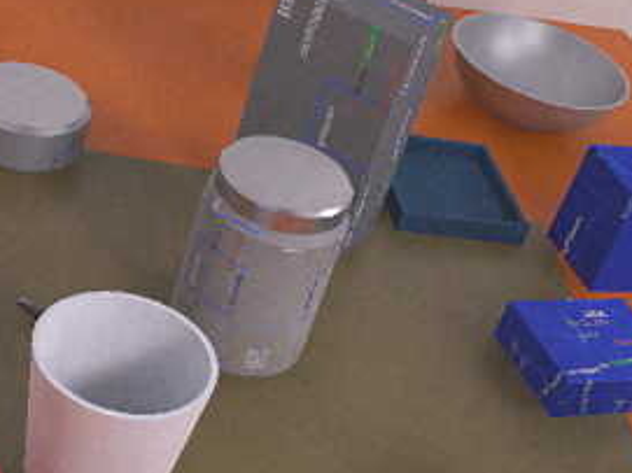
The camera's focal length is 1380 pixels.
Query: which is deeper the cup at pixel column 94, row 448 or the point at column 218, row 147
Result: The point at column 218, row 147
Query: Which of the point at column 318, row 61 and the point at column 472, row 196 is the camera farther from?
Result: The point at column 472, row 196
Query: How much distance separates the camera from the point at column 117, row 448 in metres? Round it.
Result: 0.58 metres
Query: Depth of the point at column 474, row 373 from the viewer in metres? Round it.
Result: 0.83 metres
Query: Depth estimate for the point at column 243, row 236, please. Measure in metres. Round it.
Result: 0.71 metres
